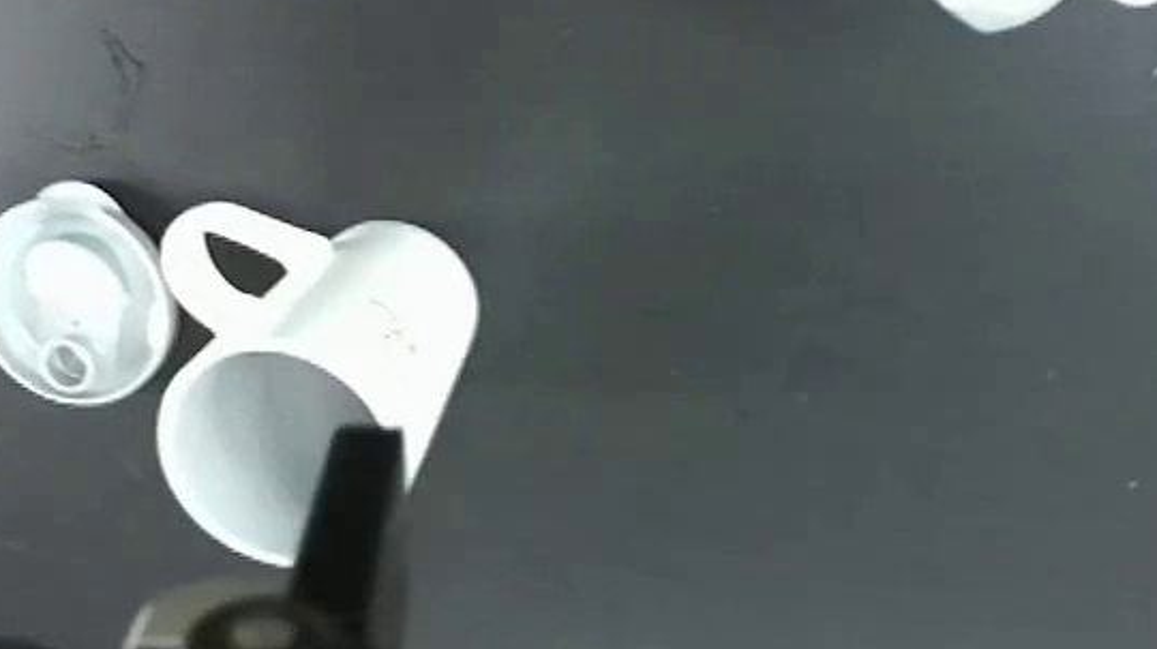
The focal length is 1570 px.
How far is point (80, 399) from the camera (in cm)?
65.0
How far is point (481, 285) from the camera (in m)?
0.613
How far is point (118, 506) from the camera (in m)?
0.699
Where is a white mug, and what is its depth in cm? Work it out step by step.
Pixel: (337, 352)
Endpoints: (177, 375), (445, 405)
Size in pixels = √((445 - 177)² + (405 - 375)²) = 270 px
Actual size ≈ 9.1 cm
Distance = focal length × actual size / size in pixels = 1570 × 9.1 / 270 = 52.9 cm
